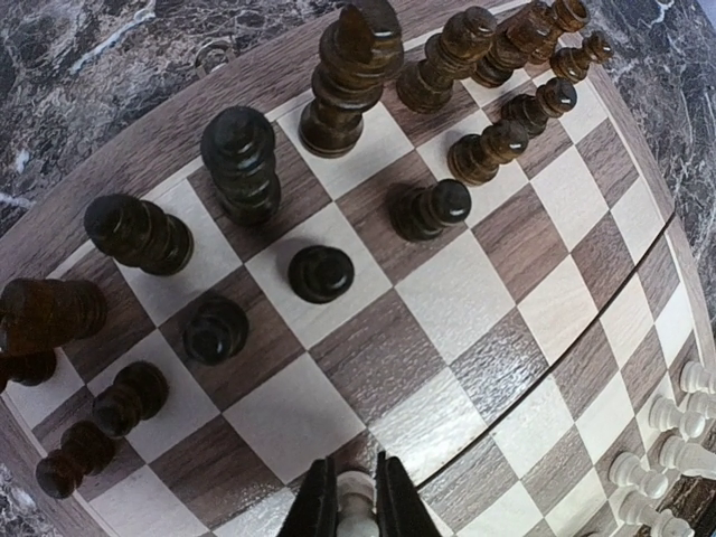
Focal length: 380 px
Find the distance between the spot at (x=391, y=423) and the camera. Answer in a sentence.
In this image, the depth of the spot at (x=391, y=423) is roughly 4.3 inches.
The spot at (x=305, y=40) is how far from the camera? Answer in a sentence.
From where the picture was taken, the spot at (x=305, y=40) is about 4.2 inches away.
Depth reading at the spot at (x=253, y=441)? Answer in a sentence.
The spot at (x=253, y=441) lies at roughly 4.0 inches from the camera.
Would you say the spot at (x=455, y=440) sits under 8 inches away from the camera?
yes
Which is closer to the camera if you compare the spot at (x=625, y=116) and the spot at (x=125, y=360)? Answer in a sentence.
Of the spot at (x=625, y=116) and the spot at (x=125, y=360), the camera is closer to the spot at (x=125, y=360).
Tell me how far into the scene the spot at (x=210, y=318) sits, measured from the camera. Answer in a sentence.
The image puts the spot at (x=210, y=318) at a depth of 3.0 inches.
